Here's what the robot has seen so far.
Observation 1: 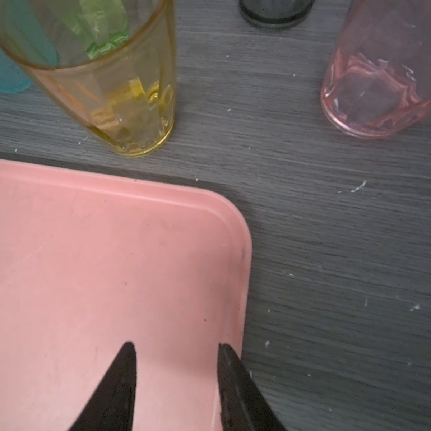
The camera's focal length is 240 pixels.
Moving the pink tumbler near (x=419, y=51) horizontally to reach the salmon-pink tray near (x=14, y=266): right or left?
left

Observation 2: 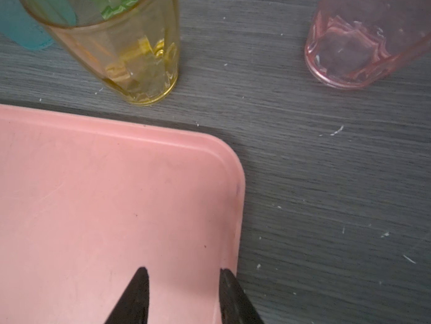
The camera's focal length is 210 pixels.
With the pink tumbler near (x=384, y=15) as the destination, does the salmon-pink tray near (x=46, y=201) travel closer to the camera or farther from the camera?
closer

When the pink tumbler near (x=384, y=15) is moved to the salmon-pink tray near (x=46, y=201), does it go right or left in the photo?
left

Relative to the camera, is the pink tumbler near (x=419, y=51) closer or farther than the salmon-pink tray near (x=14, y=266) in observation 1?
closer

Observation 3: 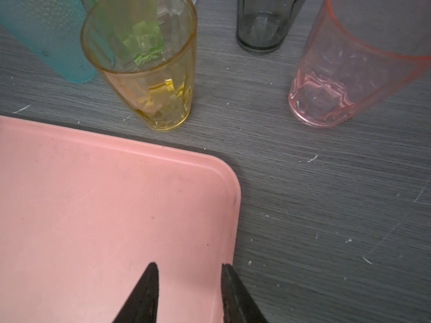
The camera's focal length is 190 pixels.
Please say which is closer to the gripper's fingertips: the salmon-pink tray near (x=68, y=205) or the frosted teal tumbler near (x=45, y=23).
salmon-pink tray

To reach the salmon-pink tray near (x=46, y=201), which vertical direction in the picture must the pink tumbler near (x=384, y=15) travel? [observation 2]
down

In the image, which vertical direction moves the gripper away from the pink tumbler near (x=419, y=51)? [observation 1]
down

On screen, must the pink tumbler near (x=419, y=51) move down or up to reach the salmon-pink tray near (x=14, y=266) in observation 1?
down

